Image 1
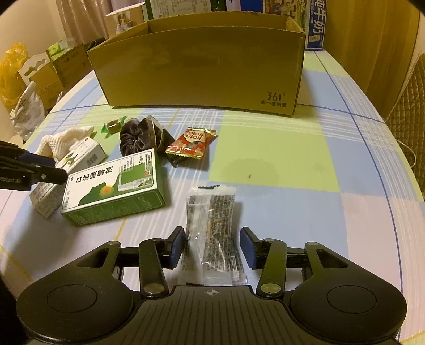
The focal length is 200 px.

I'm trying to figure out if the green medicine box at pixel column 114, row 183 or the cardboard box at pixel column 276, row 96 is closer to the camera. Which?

The green medicine box at pixel column 114, row 183 and the cardboard box at pixel column 276, row 96 differ in depth, and the closer of them is the green medicine box.

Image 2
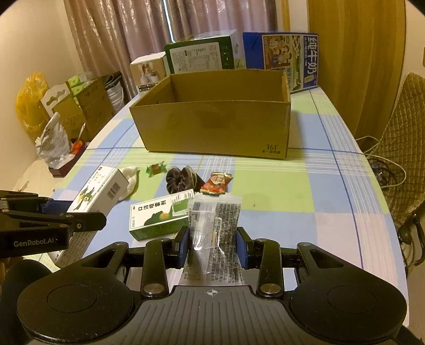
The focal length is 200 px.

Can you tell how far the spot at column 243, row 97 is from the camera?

In camera coordinates, the spot at column 243, row 97 has a depth of 524 mm.

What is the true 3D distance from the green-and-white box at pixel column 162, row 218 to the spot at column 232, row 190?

The real-world distance between the green-and-white box at pixel column 162, row 218 and the spot at column 232, row 190 is approximately 136 mm.

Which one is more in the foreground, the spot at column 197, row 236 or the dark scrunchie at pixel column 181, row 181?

Of the spot at column 197, row 236 and the dark scrunchie at pixel column 181, row 181, the shallower in depth is the spot at column 197, row 236.

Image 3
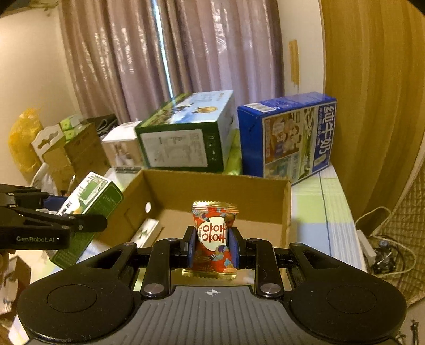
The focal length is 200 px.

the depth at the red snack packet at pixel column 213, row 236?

The depth at the red snack packet at pixel column 213, row 236 is 135 mm.

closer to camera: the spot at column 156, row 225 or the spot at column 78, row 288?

Between the spot at column 156, row 225 and the spot at column 78, row 288, the one that comes first in depth is the spot at column 78, row 288.

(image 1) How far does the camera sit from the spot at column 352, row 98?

As far as I can tell, the spot at column 352, row 98 is 306 mm from the camera.

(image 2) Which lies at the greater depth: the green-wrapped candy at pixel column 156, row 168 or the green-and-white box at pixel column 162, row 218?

Checking the green-wrapped candy at pixel column 156, row 168 against the green-and-white box at pixel column 162, row 218, the farther from the camera turns out to be the green-wrapped candy.

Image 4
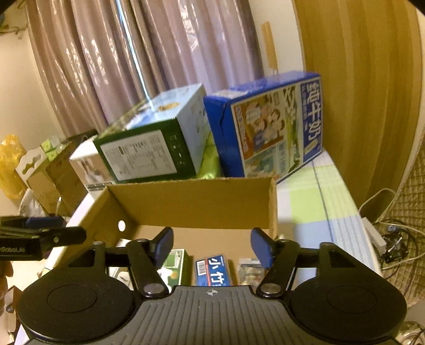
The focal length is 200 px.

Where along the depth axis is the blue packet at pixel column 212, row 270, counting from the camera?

The blue packet at pixel column 212, row 270 has a depth from the camera of 296 mm.

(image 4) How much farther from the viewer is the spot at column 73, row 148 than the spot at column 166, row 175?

Compared with the spot at column 166, row 175, the spot at column 73, row 148 is farther from the lens by 763 mm.

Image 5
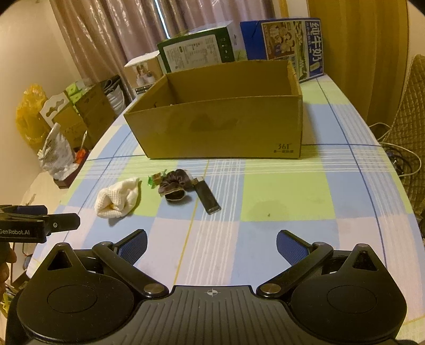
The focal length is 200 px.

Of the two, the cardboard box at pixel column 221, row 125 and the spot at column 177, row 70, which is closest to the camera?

For the cardboard box at pixel column 221, row 125 versus the spot at column 177, row 70, closer to the camera is the cardboard box at pixel column 221, row 125.

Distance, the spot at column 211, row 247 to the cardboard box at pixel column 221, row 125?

The 3D distance between the spot at column 211, row 247 and the cardboard box at pixel column 221, row 125 comes to 201 mm.

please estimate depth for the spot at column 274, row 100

As far as I can tell, the spot at column 274, row 100 is 272 mm from the camera.

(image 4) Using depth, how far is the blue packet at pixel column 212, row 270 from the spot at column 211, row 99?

Measured point to point, the blue packet at pixel column 212, row 270 and the spot at column 211, row 99 are 296 mm apart.

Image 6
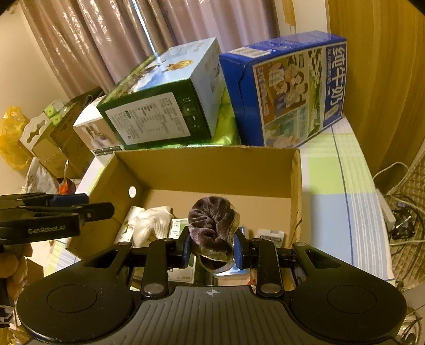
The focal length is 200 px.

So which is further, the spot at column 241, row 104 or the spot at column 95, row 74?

Of the spot at column 241, row 104 and the spot at column 95, row 74, the more distant from the viewpoint is the spot at column 95, row 74.

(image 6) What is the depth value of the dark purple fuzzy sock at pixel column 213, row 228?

The dark purple fuzzy sock at pixel column 213, row 228 has a depth from the camera of 128 mm.

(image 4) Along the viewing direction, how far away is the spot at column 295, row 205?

Seen from the camera, the spot at column 295, row 205 lies at a depth of 396 mm.

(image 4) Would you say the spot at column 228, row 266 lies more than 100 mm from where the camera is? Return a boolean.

true

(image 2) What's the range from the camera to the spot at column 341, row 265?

The distance from the camera to the spot at column 341, row 265 is 65 mm.

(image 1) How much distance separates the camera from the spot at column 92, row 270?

As far as I can tell, the spot at column 92, row 270 is 60 mm from the camera.

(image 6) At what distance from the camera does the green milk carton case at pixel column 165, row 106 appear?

The distance between the lens and the green milk carton case at pixel column 165, row 106 is 301 mm.

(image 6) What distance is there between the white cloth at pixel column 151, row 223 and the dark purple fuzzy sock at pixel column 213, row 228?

In the real scene, the white cloth at pixel column 151, row 223 and the dark purple fuzzy sock at pixel column 213, row 228 are separated by 216 mm, point to point.

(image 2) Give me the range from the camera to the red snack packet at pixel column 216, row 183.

The distance from the camera to the red snack packet at pixel column 216, row 183 is 351 mm.

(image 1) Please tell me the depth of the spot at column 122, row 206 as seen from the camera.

In camera coordinates, the spot at column 122, row 206 has a depth of 181 mm.

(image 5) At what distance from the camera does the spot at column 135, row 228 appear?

The z-distance from the camera to the spot at column 135, row 228 is 329 mm.

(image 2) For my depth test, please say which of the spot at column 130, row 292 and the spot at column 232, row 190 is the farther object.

Comparing how far the spot at column 130, row 292 and the spot at column 232, row 190 are from the camera, the farther is the spot at column 232, row 190.

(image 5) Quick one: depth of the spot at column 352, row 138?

From where the picture was taken, the spot at column 352, row 138 is about 349 mm away.

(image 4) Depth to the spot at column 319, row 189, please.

The spot at column 319, row 189 appears at a camera distance of 413 mm.

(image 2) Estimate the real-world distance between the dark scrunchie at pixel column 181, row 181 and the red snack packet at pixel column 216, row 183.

Measured in 3D, the distance from the dark scrunchie at pixel column 181, row 181 to the red snack packet at pixel column 216, row 183 is 64 mm.

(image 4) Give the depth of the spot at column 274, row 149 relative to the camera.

The spot at column 274, row 149 sits 397 mm from the camera.

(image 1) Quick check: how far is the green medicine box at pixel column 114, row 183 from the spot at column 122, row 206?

The estimated distance from the spot at column 122, row 206 to the green medicine box at pixel column 114, row 183 is 24 mm.

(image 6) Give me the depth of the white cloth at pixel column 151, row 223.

The white cloth at pixel column 151, row 223 has a depth from the camera of 316 mm.

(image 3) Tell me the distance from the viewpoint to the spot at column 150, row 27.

The range from the camera to the spot at column 150, row 27 is 1043 mm.

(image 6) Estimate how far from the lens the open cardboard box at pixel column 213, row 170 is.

The distance between the lens and the open cardboard box at pixel column 213, row 170 is 333 mm.

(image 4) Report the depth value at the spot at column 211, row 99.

The distance between the lens and the spot at column 211, row 99 is 341 mm.

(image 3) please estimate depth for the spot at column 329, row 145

The spot at column 329, row 145 lies at roughly 515 mm from the camera.

